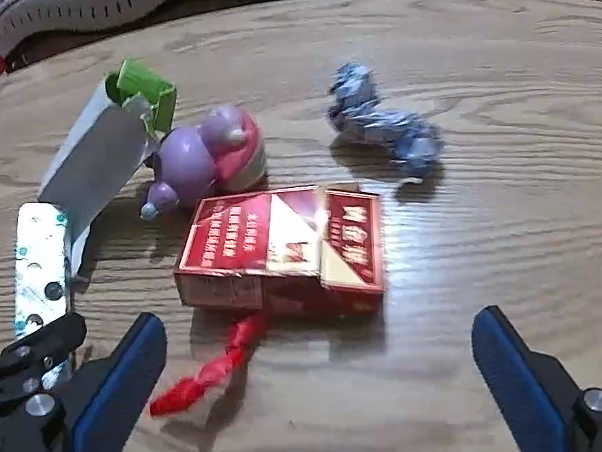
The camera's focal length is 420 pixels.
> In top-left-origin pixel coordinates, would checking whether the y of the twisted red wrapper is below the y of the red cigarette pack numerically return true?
no
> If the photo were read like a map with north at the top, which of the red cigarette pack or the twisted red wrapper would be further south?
the twisted red wrapper
